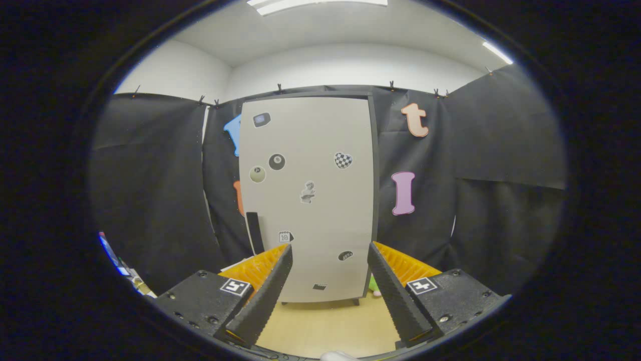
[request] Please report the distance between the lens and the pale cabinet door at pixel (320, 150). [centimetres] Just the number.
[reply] 38.0
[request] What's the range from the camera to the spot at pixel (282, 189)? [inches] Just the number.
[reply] 14.8
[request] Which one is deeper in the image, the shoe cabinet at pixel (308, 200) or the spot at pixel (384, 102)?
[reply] spot at pixel (384, 102)
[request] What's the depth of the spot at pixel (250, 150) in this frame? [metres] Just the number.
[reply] 0.355
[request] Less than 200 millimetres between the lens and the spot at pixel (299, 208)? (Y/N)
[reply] N
